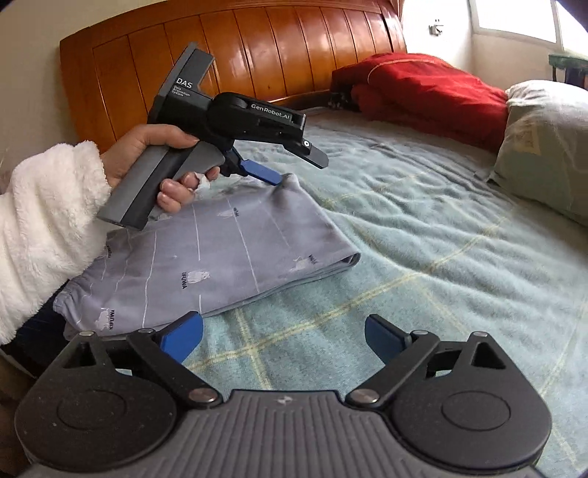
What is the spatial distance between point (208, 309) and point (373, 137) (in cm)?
53.9

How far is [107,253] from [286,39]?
96.1 cm

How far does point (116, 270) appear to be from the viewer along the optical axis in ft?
0.879

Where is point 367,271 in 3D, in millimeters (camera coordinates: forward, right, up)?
(245, 75, -16)

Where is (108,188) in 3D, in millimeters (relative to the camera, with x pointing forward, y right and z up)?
(204, -158, 59)

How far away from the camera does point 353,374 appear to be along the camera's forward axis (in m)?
0.170

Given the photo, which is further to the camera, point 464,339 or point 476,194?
point 476,194

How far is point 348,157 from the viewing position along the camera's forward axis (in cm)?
47.6

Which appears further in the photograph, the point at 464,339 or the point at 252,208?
the point at 252,208

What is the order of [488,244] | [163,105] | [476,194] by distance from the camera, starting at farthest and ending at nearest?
[476,194] > [488,244] > [163,105]

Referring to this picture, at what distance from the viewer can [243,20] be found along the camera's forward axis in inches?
27.51

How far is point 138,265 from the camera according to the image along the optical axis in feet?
0.881

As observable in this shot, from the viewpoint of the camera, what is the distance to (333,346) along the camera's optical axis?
191 mm

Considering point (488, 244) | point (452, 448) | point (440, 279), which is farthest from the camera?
point (488, 244)

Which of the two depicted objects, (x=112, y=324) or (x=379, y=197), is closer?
(x=112, y=324)

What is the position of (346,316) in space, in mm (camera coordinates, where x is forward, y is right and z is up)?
(209, 48, -49)

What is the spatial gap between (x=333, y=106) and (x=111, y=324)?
0.996 m

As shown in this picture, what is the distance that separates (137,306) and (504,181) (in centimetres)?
54.0

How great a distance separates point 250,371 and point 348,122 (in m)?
0.730

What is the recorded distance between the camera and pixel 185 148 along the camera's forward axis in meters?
0.227

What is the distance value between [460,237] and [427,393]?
0.275 metres

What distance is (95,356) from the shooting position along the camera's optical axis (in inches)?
2.43

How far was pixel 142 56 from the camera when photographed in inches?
24.29
